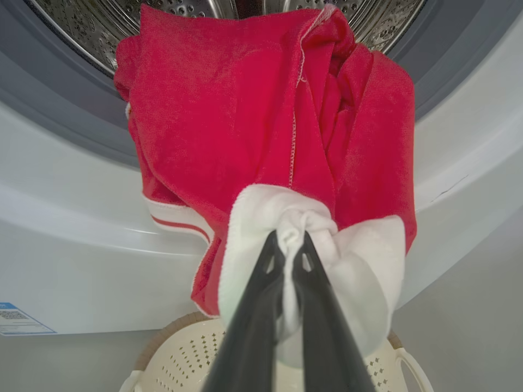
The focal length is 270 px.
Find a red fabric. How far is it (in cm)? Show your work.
Position in the image: (211, 85)
Edge pixels: (141, 170), (413, 99)
Size in the image = sqrt((413 - 141)^2 + (170 - 99)^2) = 281 px
Physical size ≈ 19.2 cm
Depth = focal length * physical size / size in the image = 270 * 19.2 / 281 = 18.4 cm
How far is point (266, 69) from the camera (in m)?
0.190
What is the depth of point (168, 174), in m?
0.171
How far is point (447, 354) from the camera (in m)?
0.505
